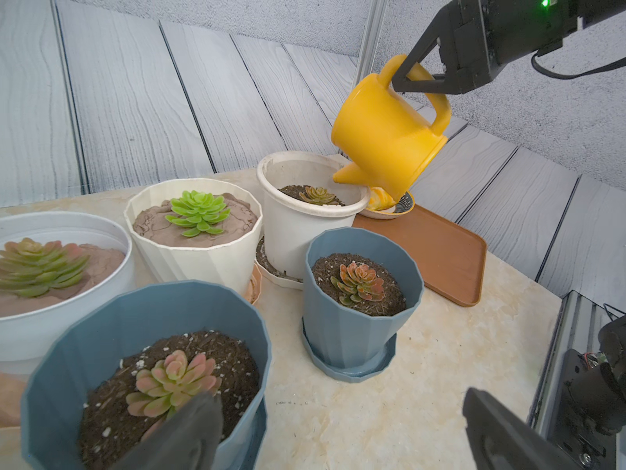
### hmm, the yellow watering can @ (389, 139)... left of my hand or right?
right

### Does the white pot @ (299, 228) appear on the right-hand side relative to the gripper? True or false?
False

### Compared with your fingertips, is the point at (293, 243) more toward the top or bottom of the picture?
Top

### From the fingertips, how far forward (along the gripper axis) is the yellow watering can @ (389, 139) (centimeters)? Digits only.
26.3

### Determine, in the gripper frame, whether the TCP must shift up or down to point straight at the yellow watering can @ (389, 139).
up

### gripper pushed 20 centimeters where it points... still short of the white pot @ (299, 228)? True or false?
True

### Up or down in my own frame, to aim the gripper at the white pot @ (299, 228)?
down

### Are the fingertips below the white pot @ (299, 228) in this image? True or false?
True

